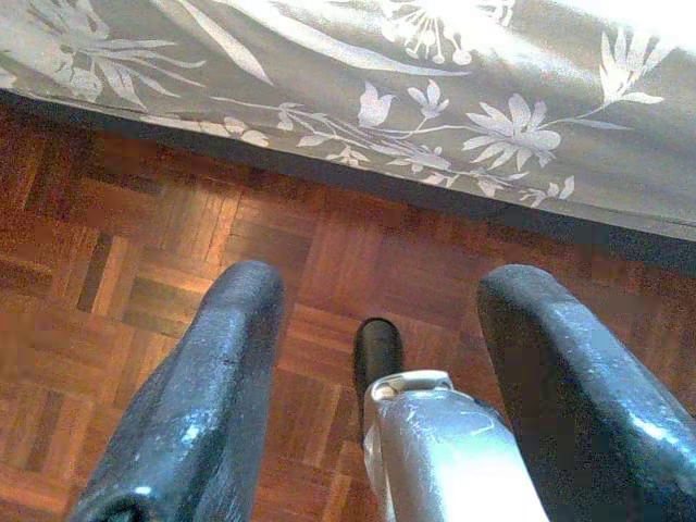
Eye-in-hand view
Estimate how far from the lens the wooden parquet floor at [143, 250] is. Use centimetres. 68.4 cm
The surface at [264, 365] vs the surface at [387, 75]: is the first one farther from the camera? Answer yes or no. No
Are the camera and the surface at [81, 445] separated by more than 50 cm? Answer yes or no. Yes
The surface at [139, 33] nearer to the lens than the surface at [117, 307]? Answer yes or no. Yes
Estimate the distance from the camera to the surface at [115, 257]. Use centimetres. 68.5 cm
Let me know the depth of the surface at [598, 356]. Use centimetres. 6.5 cm
